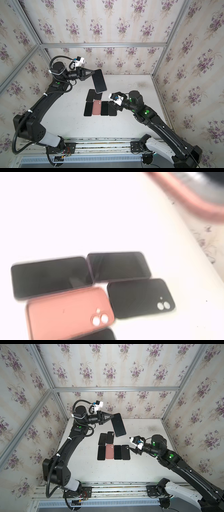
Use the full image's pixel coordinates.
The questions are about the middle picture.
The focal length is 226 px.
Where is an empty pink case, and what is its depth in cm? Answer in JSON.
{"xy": [70, 315], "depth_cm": 40.2}
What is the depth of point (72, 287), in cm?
43.1
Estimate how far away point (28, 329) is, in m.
0.362
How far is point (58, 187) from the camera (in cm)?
60.6
